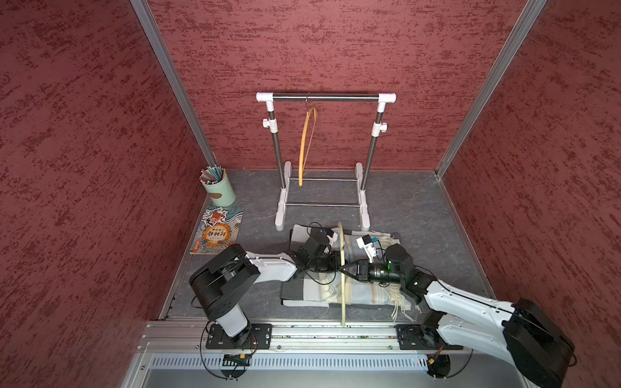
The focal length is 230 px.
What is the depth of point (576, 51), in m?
0.614
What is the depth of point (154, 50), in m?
0.799
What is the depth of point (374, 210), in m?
1.078
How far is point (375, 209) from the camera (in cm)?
108.1
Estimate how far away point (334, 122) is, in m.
1.040
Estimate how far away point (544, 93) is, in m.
0.701
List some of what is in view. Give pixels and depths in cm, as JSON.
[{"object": "colourful illustrated book", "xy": [216, 223], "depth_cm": 101.7}, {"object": "green cup with pencils", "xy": [214, 178], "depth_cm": 103.9}]
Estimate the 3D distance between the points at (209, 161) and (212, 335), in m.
0.787
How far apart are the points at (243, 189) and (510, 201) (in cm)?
109.4
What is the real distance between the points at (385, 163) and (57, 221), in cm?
119.9
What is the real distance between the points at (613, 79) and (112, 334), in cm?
141.0
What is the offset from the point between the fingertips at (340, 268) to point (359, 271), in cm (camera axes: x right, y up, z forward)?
5.6, 0.9, -5.2
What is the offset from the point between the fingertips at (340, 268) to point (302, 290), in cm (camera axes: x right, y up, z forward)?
-12.8, -10.3, 6.9
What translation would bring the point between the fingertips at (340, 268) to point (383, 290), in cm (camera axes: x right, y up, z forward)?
15.6, -9.3, 5.2
